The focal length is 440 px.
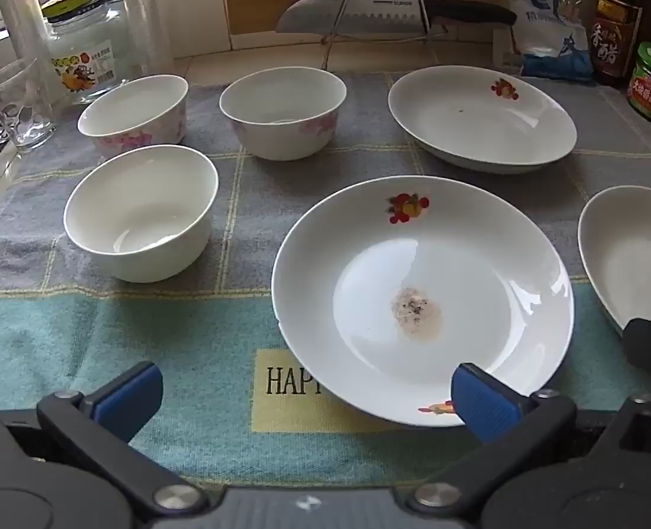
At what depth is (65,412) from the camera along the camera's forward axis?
0.080 m

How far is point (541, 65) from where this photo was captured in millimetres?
483

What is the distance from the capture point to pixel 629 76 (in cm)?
48.6

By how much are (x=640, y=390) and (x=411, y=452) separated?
0.162 metres

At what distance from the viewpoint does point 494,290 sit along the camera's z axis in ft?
0.917

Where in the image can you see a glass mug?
(10, 109)

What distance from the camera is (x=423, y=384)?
24.0 cm

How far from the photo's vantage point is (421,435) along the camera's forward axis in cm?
22.6

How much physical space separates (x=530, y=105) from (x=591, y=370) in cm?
29.4

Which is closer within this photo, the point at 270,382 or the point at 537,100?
the point at 270,382

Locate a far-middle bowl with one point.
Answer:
(283, 113)

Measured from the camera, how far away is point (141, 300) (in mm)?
289

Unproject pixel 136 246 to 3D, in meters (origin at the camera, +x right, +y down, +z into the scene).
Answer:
(-0.141, -0.013, 0.311)

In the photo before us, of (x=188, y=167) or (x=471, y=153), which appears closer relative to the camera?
(x=188, y=167)

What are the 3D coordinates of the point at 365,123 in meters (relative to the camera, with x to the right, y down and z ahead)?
(0.040, -0.139, 0.421)

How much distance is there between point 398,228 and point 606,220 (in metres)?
0.171

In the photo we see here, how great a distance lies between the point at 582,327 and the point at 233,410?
0.232 meters

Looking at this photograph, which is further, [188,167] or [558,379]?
[188,167]

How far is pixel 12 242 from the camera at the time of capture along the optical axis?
32.3cm
